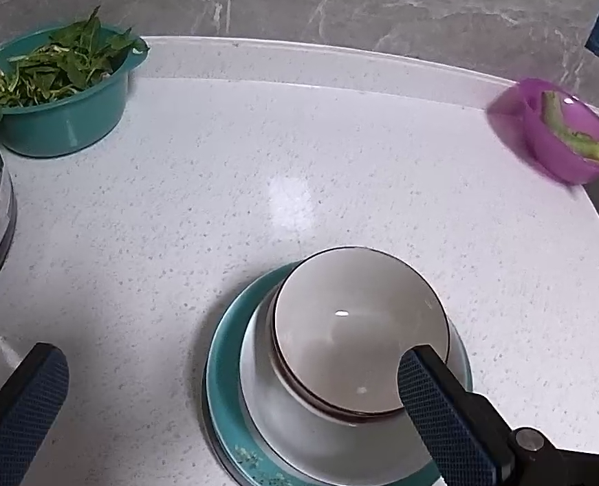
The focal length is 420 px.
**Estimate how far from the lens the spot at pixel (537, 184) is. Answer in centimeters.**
54.8

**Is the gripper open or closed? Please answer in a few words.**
It is open

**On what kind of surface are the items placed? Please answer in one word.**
Countertop

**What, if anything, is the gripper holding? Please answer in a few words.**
Nothing between its fingers

